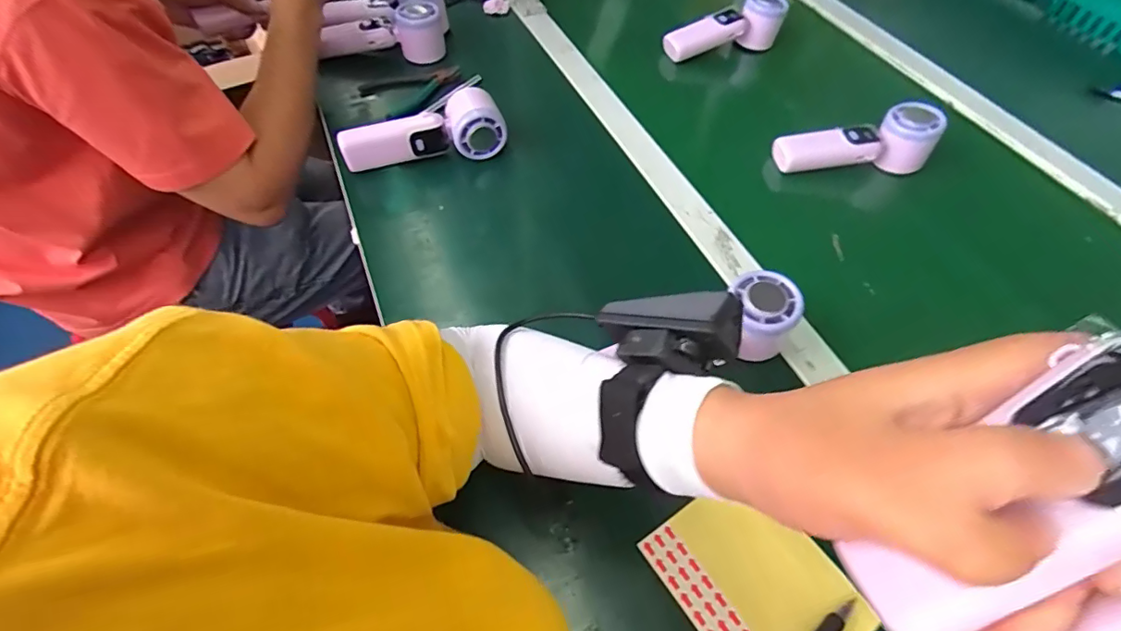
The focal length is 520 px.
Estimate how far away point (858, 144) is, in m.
0.539
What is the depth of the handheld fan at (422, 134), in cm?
55.4
